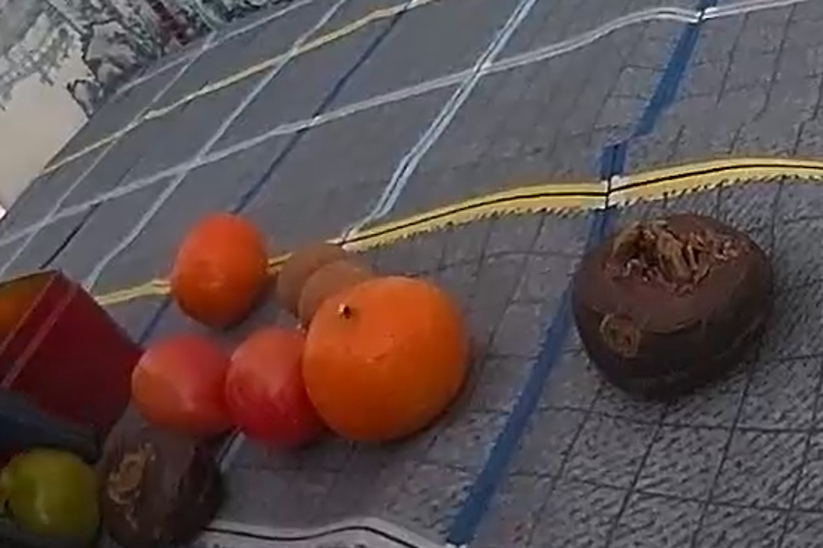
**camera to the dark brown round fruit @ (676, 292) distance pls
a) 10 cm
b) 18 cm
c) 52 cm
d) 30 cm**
b

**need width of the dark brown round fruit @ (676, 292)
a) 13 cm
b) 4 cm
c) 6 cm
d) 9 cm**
b

